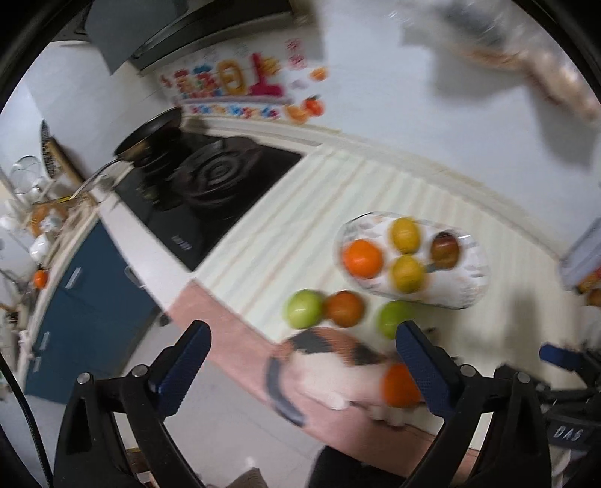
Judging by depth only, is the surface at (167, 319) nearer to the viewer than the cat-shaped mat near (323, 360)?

no

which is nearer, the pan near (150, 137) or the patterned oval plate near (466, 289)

patterned oval plate

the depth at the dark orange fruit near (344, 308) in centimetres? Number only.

31.0

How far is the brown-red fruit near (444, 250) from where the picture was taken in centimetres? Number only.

31.6

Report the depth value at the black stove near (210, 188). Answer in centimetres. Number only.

51.8

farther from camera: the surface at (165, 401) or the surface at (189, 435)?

surface at (189, 435)

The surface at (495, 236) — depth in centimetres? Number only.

37.6

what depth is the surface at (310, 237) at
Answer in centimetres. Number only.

43.7

